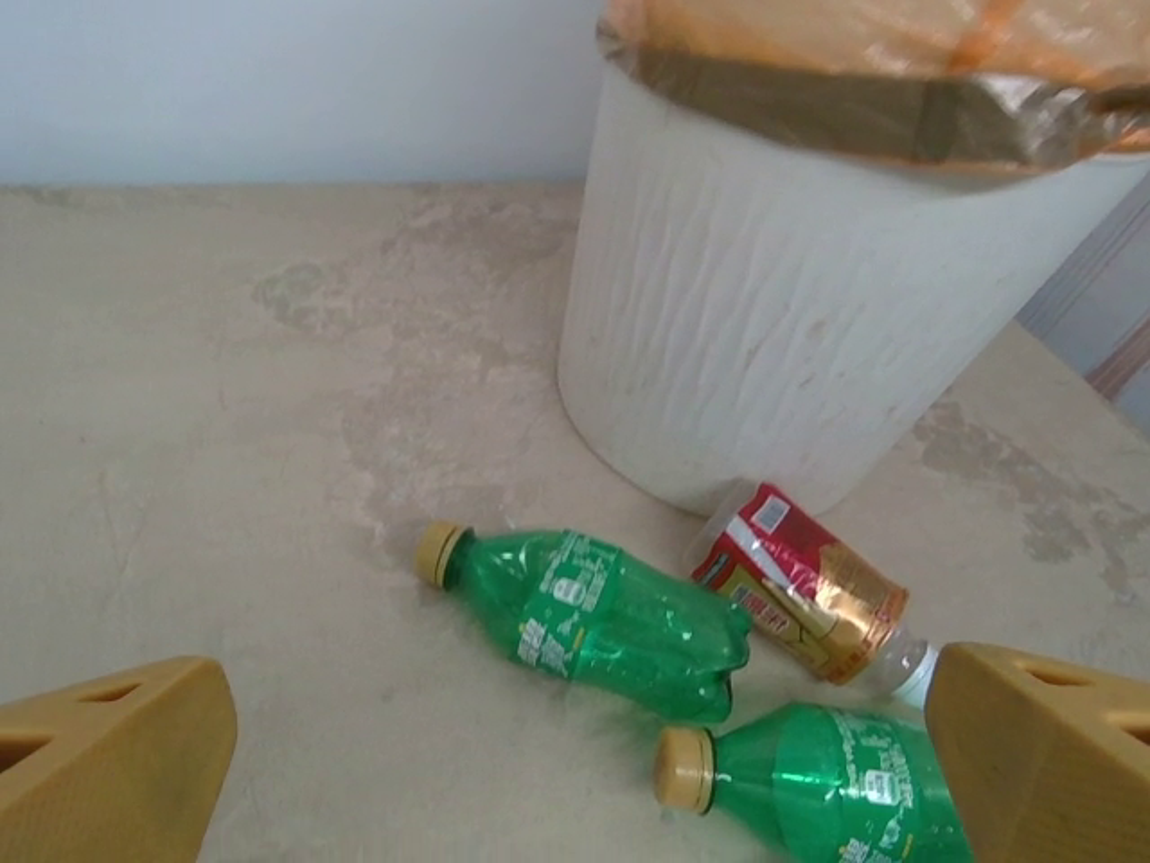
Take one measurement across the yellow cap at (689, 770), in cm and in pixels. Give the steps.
Physical size ≈ 2.2 cm
Edges: (654, 770), (712, 770)
Size in pixels = 712 − 654 = 58 px
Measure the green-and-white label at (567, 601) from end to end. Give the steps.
Physical size ≈ 6.5 cm
Edges: (536, 665), (598, 541)
Size in pixels = √((598 − 536)² + (665 − 541)²) = 139 px
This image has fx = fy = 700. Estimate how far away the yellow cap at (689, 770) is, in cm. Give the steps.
Depth = focal length × physical size / size in pixels = 700 × 2.2 / 58 = 26.6 cm
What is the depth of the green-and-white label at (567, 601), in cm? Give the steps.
Depth = focal length × physical size / size in pixels = 700 × 6.5 / 139 = 32.7 cm
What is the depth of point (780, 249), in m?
0.279
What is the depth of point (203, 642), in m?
0.308
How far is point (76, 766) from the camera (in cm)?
6.9
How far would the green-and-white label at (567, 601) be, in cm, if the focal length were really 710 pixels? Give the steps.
Depth = focal length × physical size / size in pixels = 710 × 6.5 / 139 = 33.2 cm
